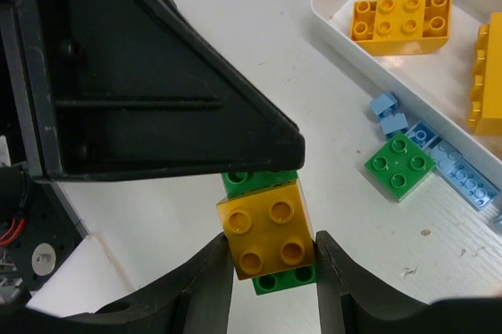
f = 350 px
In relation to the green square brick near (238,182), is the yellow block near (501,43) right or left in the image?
Right.

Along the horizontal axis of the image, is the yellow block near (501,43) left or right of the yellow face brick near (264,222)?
Right.

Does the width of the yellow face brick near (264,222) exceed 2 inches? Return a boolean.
False

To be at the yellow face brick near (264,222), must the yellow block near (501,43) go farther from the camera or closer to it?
Closer.

